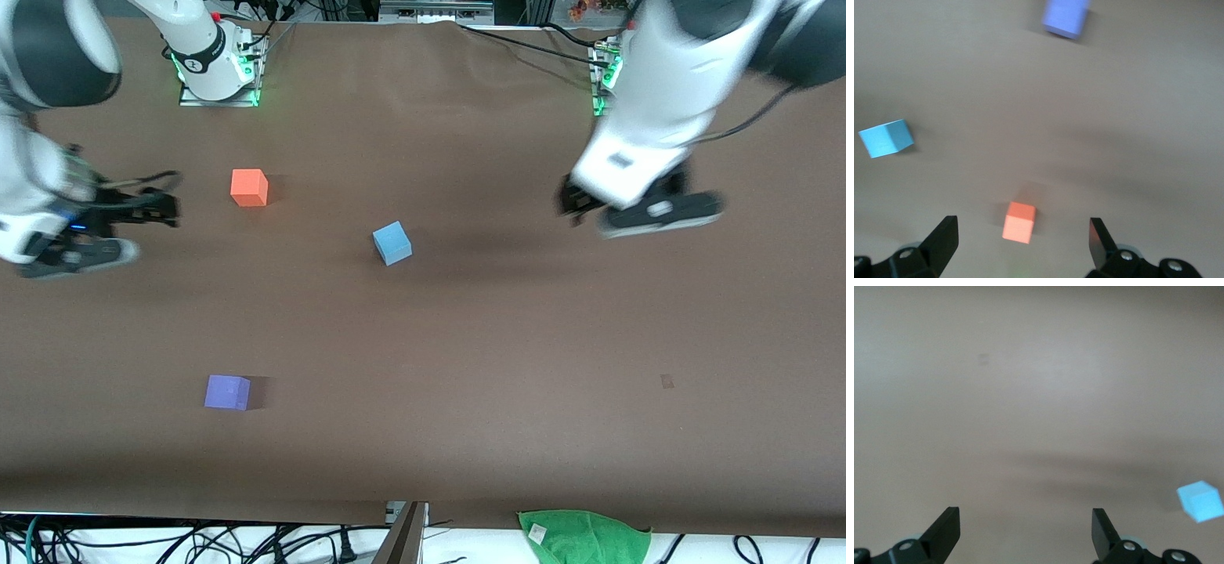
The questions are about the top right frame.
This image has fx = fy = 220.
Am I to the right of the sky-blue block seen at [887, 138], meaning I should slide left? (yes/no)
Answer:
Yes.
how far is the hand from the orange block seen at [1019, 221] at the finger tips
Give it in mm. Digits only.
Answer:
359
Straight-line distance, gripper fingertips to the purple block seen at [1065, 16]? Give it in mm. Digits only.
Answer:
342
